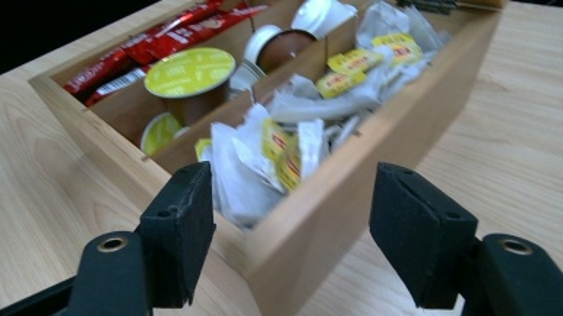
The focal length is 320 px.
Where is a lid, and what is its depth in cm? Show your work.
Position in the image: (195, 69)
Opposite edges: (147, 86), (233, 58)
Span in the image = √((233 - 147)² + (86 - 58)²) = 90 px
Physical span ≈ 5.2 cm
Depth = focal length × physical span / span in the image = 320 × 5.2 / 90 = 18.5 cm
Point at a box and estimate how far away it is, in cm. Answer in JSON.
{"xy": [284, 256], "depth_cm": 11.9}
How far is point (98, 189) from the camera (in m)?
0.25
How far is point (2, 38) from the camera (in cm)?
55.8
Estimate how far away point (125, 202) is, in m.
0.23
